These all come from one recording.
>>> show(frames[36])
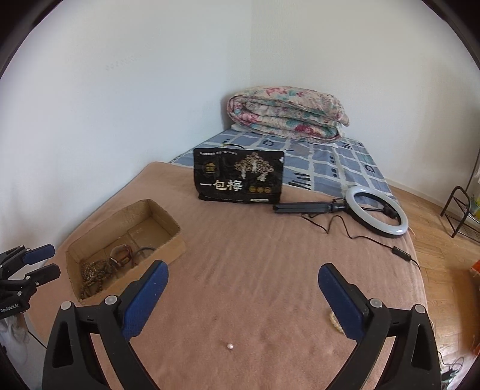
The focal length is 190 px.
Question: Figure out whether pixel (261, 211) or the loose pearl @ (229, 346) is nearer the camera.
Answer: the loose pearl @ (229, 346)

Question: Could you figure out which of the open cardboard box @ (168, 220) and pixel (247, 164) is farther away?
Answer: pixel (247, 164)

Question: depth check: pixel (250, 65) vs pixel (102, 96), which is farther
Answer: pixel (250, 65)

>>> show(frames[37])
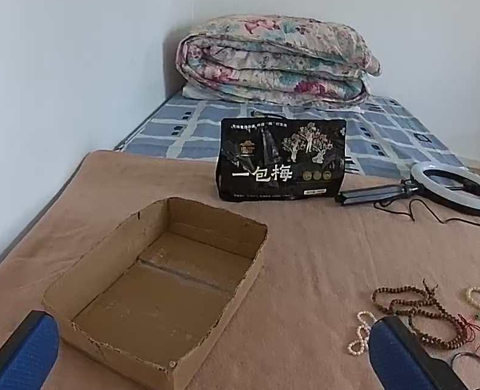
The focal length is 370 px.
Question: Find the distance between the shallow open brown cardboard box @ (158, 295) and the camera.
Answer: 17.5 in

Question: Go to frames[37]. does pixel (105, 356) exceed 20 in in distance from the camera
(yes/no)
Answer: no

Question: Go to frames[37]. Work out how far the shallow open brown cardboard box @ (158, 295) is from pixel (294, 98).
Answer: 42.2 in

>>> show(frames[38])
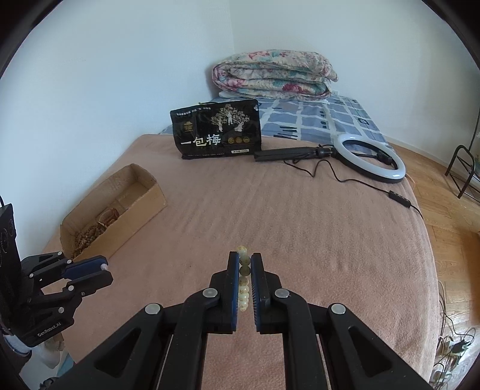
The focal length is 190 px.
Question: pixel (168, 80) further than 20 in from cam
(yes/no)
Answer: yes

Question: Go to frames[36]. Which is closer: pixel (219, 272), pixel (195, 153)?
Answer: pixel (219, 272)

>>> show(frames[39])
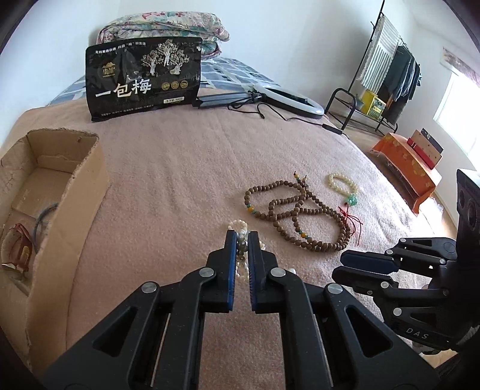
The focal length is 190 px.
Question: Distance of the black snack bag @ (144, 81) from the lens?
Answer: 10.8 in

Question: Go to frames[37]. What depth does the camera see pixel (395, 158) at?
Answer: 39.1 in

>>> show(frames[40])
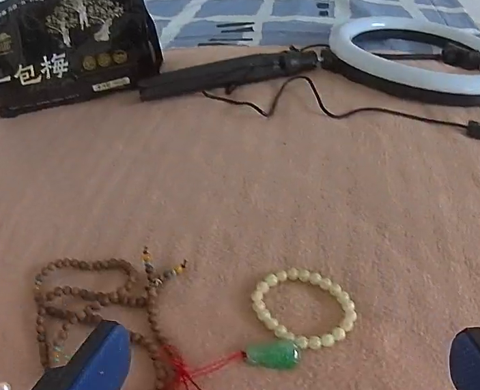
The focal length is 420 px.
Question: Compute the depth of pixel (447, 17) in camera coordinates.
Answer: 27.3 in

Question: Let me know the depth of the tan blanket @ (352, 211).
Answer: 12.3 in

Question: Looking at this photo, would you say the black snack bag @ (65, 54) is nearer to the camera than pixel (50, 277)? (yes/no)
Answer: no

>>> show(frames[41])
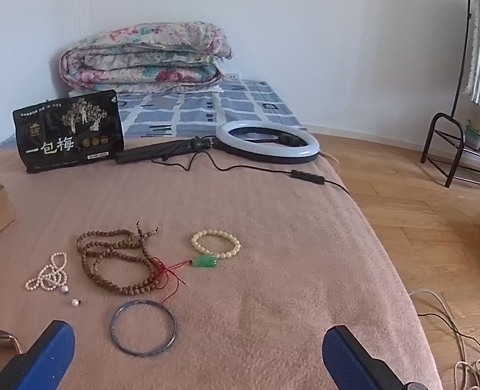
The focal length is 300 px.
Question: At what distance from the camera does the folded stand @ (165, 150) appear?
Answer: 24.4 in

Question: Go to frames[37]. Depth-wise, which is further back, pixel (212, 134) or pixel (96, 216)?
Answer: pixel (212, 134)

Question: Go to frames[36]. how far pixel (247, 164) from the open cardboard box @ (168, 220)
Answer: 9.3 in

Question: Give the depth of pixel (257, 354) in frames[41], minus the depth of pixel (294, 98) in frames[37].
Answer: -42.7 in

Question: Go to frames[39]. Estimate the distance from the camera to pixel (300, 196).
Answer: 9.0 in

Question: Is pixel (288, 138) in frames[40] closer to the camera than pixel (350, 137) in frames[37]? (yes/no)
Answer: yes

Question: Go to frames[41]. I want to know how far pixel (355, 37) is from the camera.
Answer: 62.0 in

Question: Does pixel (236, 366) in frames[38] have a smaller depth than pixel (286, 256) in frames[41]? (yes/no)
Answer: yes

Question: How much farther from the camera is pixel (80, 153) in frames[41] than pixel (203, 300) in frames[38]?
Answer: 19.8 in

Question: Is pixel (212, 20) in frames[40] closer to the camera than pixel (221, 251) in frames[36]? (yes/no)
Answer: no

